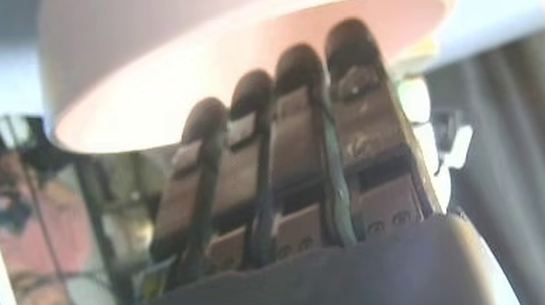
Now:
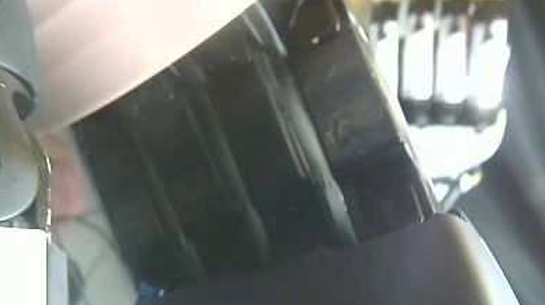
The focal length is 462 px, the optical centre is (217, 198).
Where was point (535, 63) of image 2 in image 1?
[528, 144]
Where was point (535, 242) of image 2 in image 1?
out of view
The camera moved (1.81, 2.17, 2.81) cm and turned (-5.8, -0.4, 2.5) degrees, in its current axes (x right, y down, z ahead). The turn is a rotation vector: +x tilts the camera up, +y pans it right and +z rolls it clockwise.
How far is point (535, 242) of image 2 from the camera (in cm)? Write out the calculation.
Same point in image 1: out of view, so can't triangulate
Estimated depth ≈ 75.2 cm
